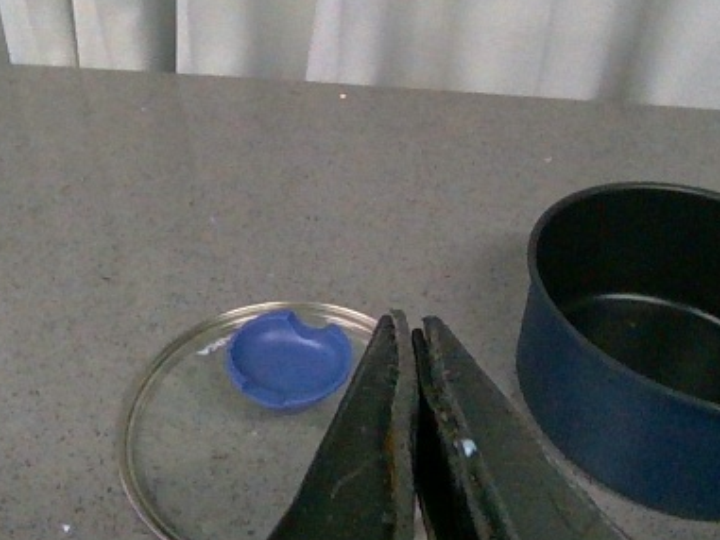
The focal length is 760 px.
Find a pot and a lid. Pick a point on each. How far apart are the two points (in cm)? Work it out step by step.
Pot: pixel (705, 346), depth ≈ 44.0 cm
Lid: pixel (214, 463), depth ≈ 36.5 cm
Offset in the image plane ≈ 27.9 cm
Depth offset = 44.0 - 36.5 = 7.5 cm
Total distance = √(offset in the image plane² + depth offset²) = √(27.9² + 7.5²) = 28.9 cm
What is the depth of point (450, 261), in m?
0.509
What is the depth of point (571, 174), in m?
0.605
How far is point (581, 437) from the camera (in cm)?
35.8
